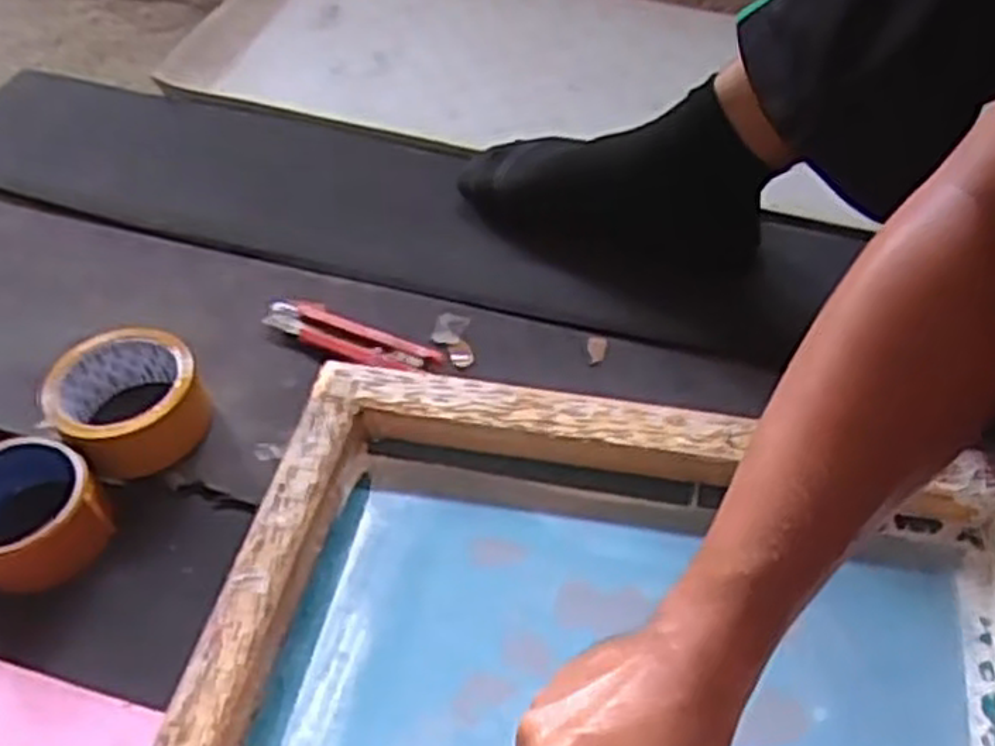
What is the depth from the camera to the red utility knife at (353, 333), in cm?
71.0
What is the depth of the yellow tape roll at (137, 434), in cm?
65.2
